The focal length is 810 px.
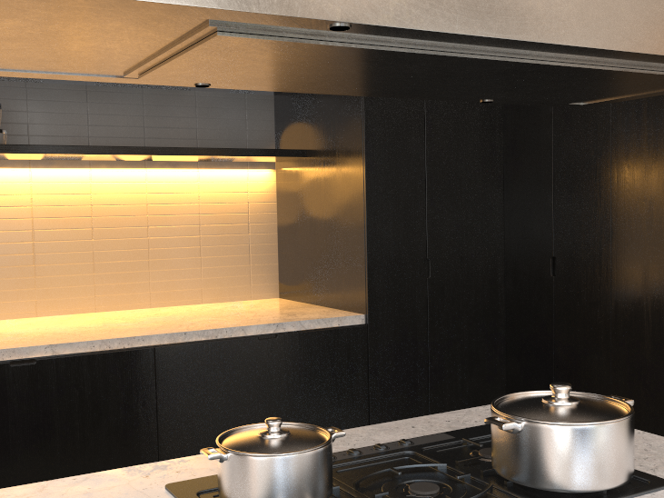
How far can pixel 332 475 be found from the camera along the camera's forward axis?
1574 mm

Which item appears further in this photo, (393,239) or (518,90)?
(393,239)

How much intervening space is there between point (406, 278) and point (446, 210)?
43cm

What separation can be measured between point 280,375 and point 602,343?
1544 millimetres

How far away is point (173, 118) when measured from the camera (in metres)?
4.53

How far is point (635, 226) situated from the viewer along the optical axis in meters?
3.67

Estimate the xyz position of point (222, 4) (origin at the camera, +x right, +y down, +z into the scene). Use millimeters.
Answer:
(-124, -274, 907)

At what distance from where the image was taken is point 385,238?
4.05 meters

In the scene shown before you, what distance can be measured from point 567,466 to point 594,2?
770mm

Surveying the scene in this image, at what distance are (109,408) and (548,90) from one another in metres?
2.48

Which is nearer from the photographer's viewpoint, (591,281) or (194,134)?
(591,281)

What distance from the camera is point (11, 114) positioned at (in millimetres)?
4109

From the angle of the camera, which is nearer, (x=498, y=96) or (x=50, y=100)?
(x=498, y=96)

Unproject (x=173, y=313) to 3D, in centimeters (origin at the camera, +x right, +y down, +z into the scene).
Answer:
(-84, 34, 422)

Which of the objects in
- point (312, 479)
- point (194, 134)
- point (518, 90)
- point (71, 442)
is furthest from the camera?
point (194, 134)

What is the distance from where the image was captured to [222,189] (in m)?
4.69

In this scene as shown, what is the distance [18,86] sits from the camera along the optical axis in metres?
4.12

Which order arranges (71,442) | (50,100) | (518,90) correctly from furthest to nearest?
(50,100) > (71,442) > (518,90)

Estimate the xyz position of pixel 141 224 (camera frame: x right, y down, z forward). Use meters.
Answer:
(-1.06, -0.14, 4.46)

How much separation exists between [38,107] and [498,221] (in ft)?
8.24

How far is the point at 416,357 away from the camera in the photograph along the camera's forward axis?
4.17m

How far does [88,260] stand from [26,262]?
1.04 feet

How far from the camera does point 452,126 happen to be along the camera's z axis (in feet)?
13.9
